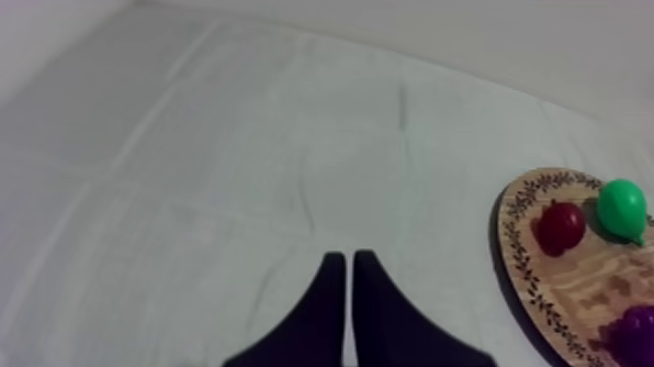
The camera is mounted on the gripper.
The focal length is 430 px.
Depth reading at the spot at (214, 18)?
61.5 cm

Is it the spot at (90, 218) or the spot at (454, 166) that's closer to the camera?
The spot at (90, 218)

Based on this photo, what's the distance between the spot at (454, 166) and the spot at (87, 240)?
37.5 cm

